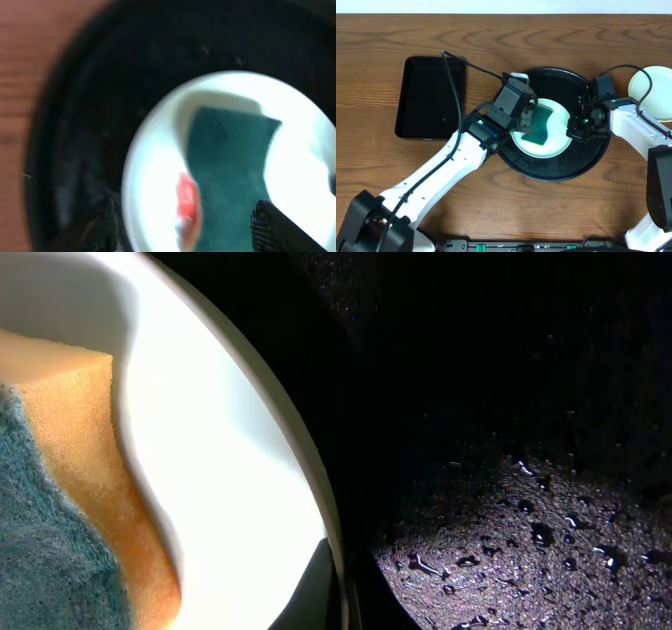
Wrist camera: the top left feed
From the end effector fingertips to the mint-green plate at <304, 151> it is 19 cm.
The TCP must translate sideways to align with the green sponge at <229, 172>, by 4 cm right.
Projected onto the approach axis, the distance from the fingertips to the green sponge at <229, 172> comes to 11 cm.
